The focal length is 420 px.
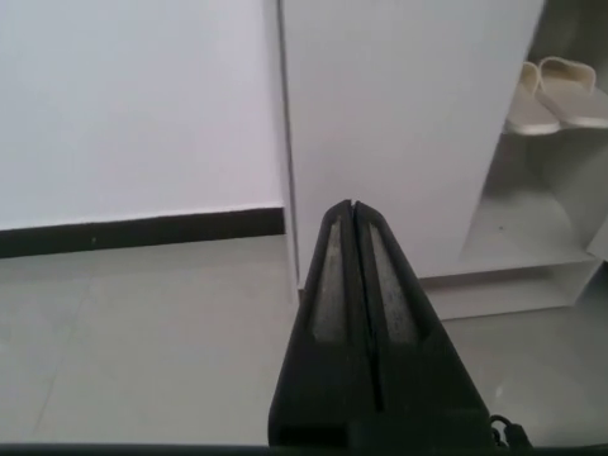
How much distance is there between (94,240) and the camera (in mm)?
917

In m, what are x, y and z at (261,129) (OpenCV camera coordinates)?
(-0.080, -0.187, 0.794)

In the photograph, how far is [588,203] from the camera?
70.6 cm

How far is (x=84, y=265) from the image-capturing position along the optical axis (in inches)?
35.77

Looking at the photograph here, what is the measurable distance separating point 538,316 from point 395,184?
0.49 meters

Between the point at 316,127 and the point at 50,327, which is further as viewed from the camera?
the point at 50,327

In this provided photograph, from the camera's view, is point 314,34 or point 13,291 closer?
point 314,34

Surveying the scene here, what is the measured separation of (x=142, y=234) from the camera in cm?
91.9

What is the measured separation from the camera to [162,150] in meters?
0.80

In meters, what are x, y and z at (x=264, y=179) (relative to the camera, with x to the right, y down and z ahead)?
(-0.082, -0.101, 0.866)

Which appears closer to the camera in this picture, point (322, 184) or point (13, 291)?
point (322, 184)

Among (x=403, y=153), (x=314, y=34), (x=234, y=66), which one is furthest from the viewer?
(x=234, y=66)

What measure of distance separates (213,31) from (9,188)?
51.6 cm

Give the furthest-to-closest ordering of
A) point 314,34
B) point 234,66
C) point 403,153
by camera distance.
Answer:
1. point 234,66
2. point 403,153
3. point 314,34

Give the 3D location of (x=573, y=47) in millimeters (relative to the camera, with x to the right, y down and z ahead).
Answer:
(478, -320, 715)

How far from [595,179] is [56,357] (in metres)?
1.01

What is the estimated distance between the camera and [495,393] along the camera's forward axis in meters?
0.70

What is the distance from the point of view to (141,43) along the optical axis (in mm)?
680

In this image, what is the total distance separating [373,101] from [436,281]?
0.48 m

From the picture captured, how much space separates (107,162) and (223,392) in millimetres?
484

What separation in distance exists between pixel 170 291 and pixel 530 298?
28.77 inches

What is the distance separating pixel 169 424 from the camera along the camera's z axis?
0.68 m

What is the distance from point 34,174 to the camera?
81.4 cm
